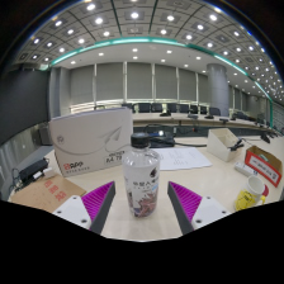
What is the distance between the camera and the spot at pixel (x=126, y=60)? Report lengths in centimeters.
385.3 cm, roughly.
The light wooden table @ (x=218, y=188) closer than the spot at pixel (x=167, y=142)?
yes
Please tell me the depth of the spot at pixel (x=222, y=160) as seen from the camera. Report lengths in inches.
Its depth is about 17.0 in.
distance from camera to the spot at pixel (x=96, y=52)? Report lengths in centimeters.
Roughly 258.2 cm from the viewpoint.
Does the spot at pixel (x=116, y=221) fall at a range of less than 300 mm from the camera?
yes
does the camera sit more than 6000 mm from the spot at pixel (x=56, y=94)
no
